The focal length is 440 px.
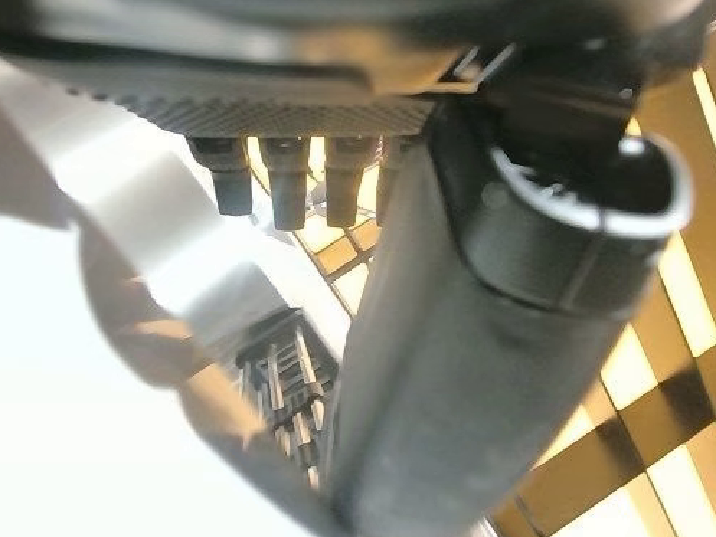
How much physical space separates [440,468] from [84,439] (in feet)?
0.195

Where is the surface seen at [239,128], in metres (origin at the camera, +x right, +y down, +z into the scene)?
(-0.022, -0.026, 0.080)

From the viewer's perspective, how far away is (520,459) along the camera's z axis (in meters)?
0.069

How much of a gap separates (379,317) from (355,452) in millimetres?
31

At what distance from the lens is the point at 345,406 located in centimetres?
8.3

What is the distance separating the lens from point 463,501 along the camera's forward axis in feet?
0.255

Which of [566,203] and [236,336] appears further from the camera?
[236,336]

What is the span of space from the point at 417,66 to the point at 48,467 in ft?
0.206

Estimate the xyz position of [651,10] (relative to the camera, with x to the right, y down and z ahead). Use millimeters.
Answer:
(29, -26, 44)

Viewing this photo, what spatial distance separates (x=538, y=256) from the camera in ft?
0.153

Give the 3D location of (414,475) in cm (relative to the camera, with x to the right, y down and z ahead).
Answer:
(0.9, 3.5, 7.6)

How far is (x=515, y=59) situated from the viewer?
5.0 cm

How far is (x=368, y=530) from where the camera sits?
0.092m

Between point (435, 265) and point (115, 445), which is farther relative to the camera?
point (115, 445)

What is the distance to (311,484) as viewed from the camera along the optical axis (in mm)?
116

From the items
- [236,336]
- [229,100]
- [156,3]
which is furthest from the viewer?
[236,336]

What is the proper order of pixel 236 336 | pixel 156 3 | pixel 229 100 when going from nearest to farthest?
pixel 156 3, pixel 229 100, pixel 236 336

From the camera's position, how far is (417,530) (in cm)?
9.0

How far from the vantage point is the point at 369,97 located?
0.190 ft

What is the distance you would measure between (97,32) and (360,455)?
0.244ft

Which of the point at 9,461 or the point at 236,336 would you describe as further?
the point at 236,336

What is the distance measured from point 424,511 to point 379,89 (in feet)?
0.239

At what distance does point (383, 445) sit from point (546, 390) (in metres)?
0.030
